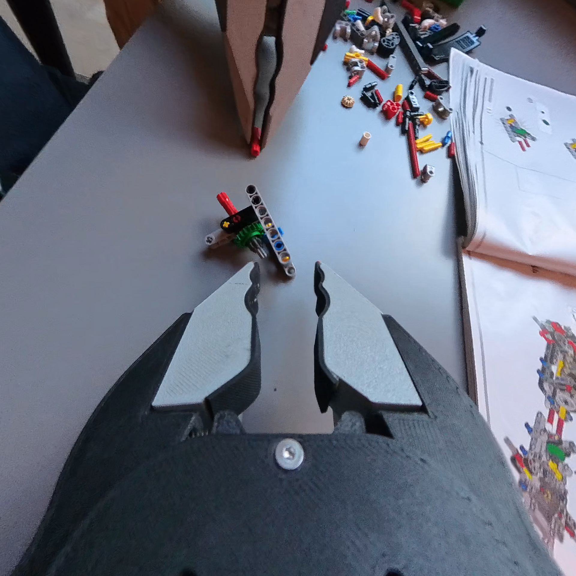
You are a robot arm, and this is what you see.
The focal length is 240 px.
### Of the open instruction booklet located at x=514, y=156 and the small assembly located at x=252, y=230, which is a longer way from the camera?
the open instruction booklet

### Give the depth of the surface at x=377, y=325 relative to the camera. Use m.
about 0.089 m

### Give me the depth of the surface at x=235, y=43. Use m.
about 0.160 m

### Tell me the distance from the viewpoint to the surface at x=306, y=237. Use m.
about 0.189 m

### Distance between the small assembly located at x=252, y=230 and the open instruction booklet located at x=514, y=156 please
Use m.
about 0.285 m

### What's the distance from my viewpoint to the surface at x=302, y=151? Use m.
about 0.213 m

